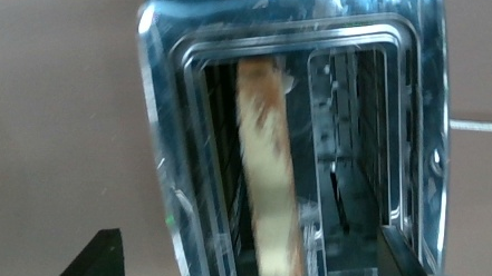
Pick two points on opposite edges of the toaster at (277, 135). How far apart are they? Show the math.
Real size ≈ 15.0 cm
Endpoints: (153, 141), (448, 128)
Size in pixels = √((448 − 153)² + (141 − 128)²) = 295 px
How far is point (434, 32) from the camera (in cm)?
20.0
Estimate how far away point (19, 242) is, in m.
0.450
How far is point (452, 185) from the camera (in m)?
0.428
